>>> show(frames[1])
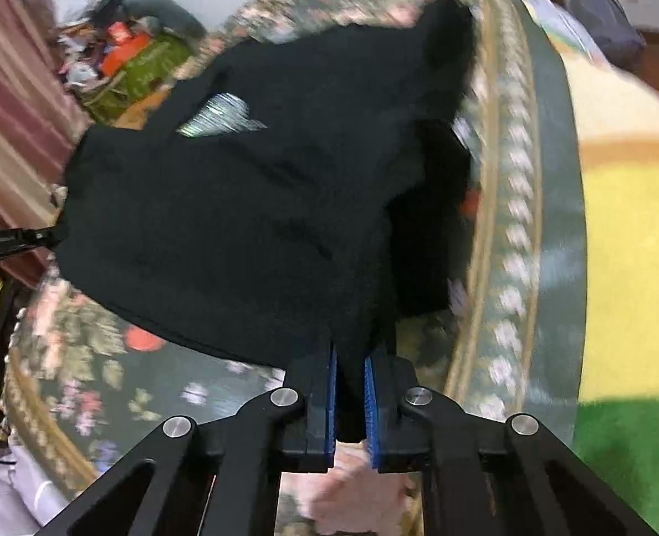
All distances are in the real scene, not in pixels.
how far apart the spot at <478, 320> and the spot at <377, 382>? 85 mm
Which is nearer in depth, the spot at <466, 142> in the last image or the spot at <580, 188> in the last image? the spot at <580, 188> in the last image
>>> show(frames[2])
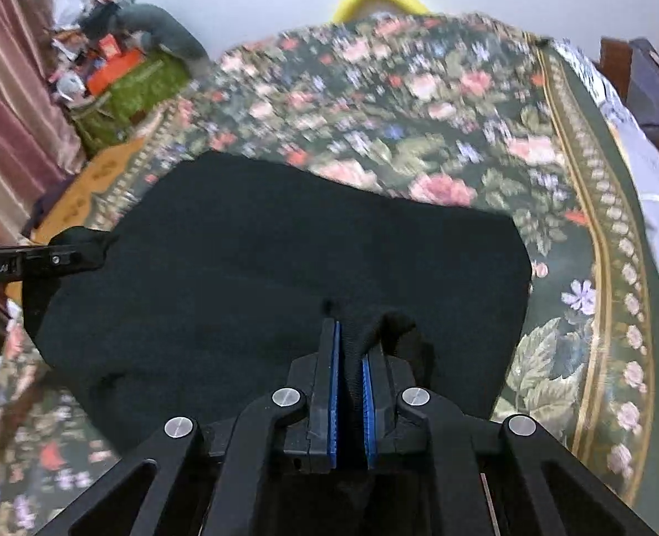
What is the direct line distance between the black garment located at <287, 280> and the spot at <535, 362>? 121 mm
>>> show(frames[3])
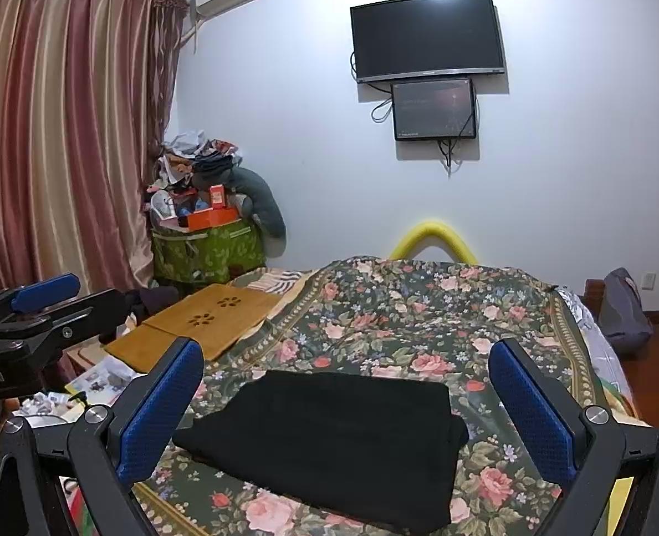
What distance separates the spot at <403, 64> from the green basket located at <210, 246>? 1318 mm
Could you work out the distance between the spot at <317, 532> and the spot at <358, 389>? 220 mm
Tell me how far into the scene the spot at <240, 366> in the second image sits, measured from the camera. 143 mm
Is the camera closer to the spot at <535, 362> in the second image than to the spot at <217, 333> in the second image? yes
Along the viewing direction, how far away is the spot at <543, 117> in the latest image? 1269 mm
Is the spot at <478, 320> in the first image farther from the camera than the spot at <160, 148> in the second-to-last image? no
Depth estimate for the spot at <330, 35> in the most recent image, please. 1537 mm
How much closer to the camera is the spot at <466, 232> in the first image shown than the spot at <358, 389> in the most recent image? 268 mm
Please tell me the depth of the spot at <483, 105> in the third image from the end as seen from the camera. 198 mm
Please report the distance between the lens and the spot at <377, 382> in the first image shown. 88 mm
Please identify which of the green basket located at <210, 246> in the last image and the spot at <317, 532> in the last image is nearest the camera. the spot at <317, 532> in the last image
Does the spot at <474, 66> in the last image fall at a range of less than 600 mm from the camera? no
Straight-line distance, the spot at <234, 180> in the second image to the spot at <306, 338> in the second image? 148 mm
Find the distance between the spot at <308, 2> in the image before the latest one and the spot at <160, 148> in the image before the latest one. 975 mm
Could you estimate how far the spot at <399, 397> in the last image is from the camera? 419 mm
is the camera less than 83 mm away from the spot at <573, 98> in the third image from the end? no
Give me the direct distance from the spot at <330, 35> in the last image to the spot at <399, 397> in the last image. 1804 mm
